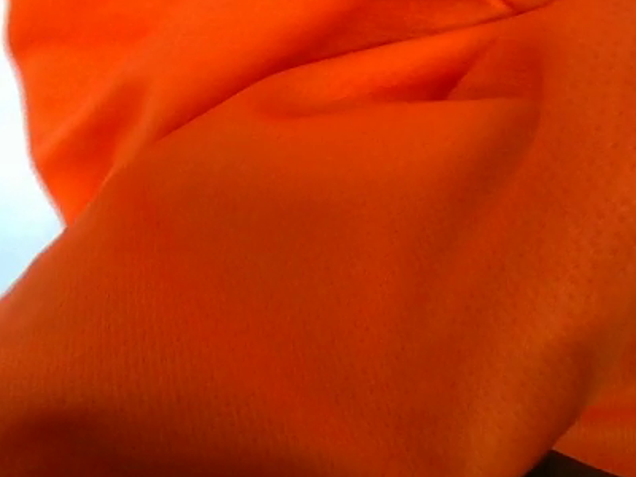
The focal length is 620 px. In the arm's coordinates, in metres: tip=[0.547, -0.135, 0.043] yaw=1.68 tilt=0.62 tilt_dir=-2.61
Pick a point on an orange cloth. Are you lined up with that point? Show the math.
Orange cloth: at (266, 344)
Where the gripper would land if lowered vertically: (205, 380)
Offset right in the picture ≈ 0.027 m
Offset up in the picture ≈ 0.034 m
Picture right, in the arm's axes = (cos(yaw), sin(yaw)) = (cos(1.68), sin(1.68)) = (-0.109, 0.994)
Picture up, in the arm's axes = (-sin(yaw), cos(yaw)) = (-0.994, -0.109)
Move = offset right × picture right + offset up × picture up = 0.027 × (-0.109, 0.994) + 0.034 × (-0.994, -0.109) = (-0.037, 0.023) m
New position = tip + move = (0.547, -0.135) + (-0.037, 0.023) = (0.510, -0.112) m
Distance to move = √((-0.037)² + 0.023²) = 0.044 m
Lined up (within 0.02 m)? 0.044 ≥ 0.02, so no
